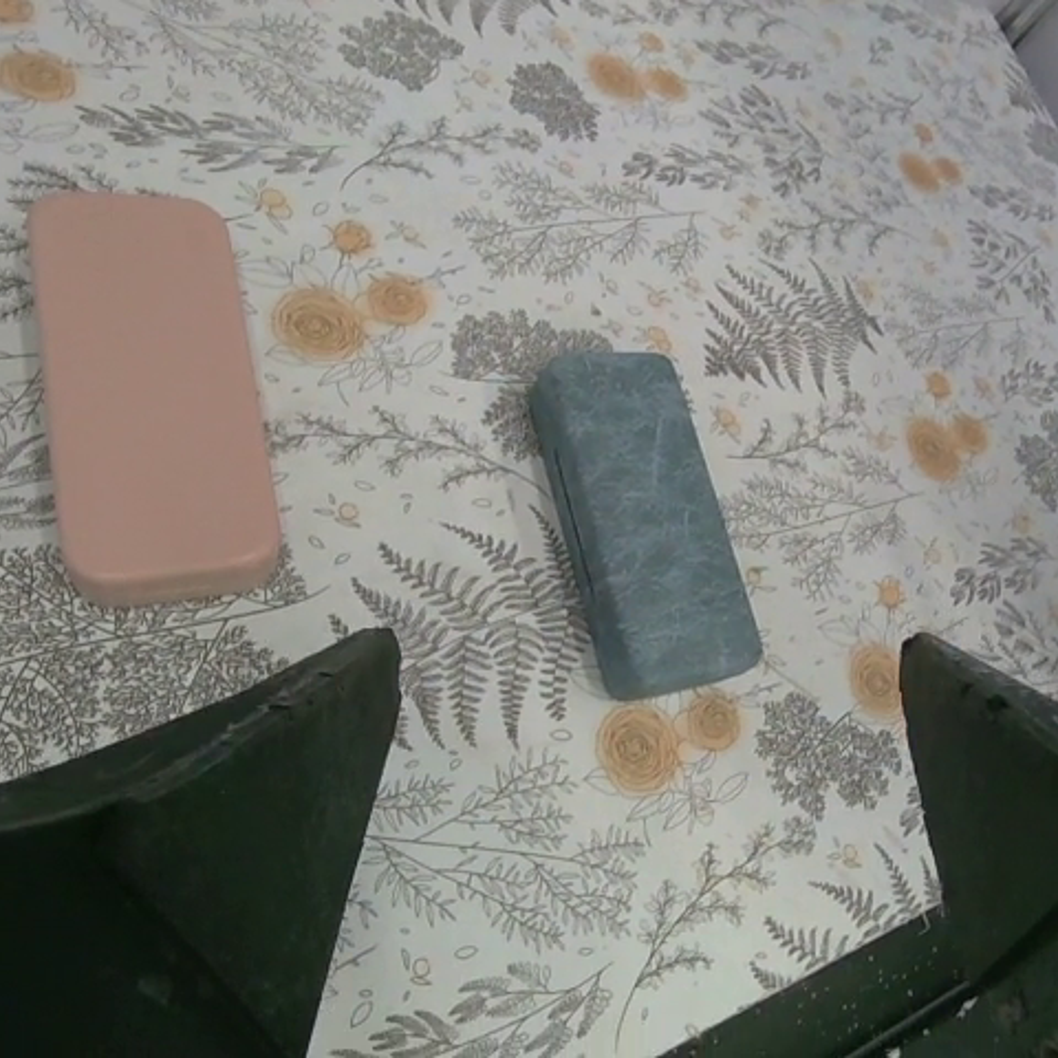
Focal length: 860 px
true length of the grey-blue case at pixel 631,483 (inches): 6.3
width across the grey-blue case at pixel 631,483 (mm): 73
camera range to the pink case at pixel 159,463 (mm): 303
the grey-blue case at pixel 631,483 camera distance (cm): 38.4
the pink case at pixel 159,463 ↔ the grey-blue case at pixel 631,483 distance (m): 0.184
